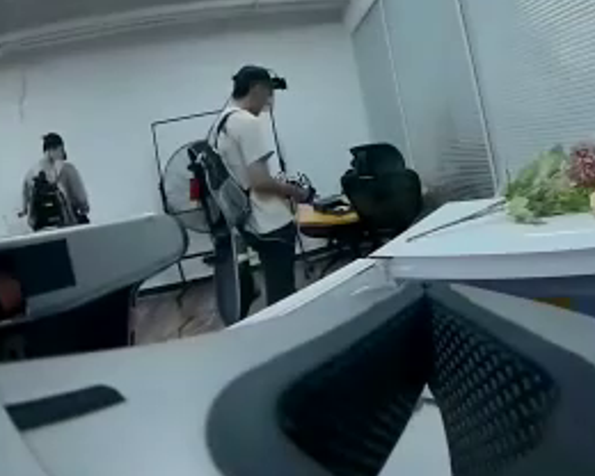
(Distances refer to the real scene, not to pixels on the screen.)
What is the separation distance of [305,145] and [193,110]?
1.450 meters

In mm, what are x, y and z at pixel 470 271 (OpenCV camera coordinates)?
(216, 53, 420)

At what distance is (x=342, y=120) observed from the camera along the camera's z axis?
4244 mm

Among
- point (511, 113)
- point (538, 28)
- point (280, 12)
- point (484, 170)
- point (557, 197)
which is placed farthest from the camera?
point (280, 12)

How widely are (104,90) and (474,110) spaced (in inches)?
173.33

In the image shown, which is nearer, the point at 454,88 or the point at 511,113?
the point at 511,113

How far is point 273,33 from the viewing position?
406.1 cm

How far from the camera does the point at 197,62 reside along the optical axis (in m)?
4.130

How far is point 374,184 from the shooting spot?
193.4cm

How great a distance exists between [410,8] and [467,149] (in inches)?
48.60

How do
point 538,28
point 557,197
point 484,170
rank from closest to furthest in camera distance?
point 557,197, point 538,28, point 484,170

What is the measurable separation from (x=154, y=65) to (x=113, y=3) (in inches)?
37.37

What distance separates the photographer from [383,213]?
198.0 cm

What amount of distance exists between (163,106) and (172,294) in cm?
220.5

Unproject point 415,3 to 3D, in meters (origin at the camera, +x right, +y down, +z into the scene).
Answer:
(0.777, -1.704, 2.040)

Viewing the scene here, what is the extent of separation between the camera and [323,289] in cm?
47.4

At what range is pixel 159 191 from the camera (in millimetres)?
4385

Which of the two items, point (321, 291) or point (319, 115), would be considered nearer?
point (321, 291)

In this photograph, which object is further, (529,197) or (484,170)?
(484,170)

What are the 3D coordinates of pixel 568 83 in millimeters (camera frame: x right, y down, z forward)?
(1065, -574, 992)

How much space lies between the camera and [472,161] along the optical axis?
2006mm

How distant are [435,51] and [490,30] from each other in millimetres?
681

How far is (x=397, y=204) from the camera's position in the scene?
189.8cm
